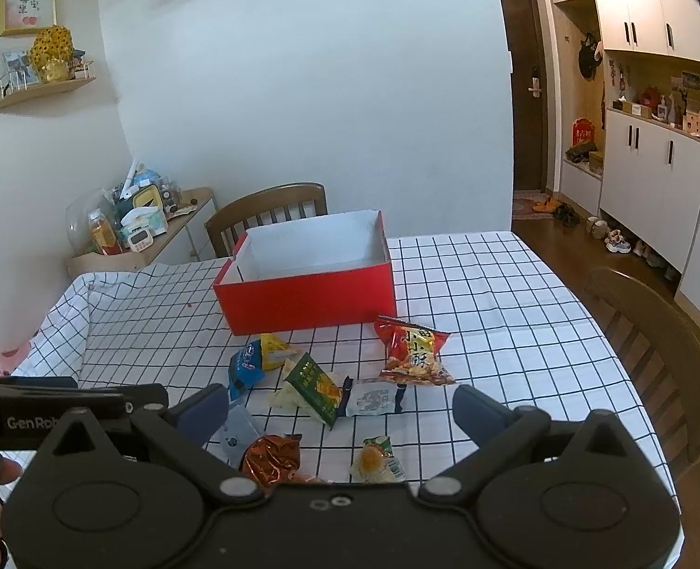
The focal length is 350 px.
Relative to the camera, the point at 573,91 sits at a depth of 222.7 centimetres.
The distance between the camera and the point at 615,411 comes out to 32.8 centimetres.
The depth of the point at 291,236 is 69.4 centimetres.
